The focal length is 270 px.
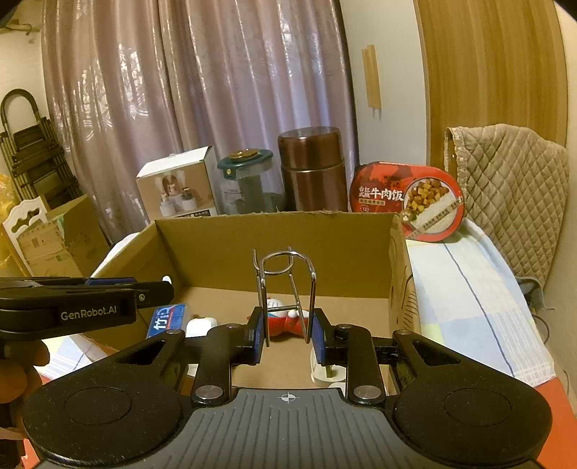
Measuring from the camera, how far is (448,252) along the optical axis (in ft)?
1.303

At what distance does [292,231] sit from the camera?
1.043ft

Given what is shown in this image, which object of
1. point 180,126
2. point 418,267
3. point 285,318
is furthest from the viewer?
point 180,126

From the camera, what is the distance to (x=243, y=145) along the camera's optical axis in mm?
1308

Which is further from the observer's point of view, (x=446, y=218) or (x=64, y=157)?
(x=64, y=157)

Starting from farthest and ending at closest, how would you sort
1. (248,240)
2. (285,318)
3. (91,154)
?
(91,154)
(248,240)
(285,318)

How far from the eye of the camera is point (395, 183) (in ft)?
1.395

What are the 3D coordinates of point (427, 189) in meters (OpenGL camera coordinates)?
(0.233, 0.100, -0.399)

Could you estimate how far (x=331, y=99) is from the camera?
115.0 cm

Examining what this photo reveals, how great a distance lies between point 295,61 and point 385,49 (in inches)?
23.83

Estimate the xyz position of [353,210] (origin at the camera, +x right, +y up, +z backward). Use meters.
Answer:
(0.122, 0.072, -0.484)

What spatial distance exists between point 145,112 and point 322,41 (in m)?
0.974

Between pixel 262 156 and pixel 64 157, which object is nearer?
pixel 262 156

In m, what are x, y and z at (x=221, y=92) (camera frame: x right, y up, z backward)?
(-0.327, 0.774, -1.139)

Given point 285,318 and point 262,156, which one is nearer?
point 285,318

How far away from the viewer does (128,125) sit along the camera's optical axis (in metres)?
1.206

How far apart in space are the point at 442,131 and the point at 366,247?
0.359m

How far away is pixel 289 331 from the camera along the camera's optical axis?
306mm

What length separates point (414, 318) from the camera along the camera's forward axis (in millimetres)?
156

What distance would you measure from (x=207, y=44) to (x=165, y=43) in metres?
0.216

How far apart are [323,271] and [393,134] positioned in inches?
21.87

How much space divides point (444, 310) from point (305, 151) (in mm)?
313

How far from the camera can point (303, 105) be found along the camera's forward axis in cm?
113.0
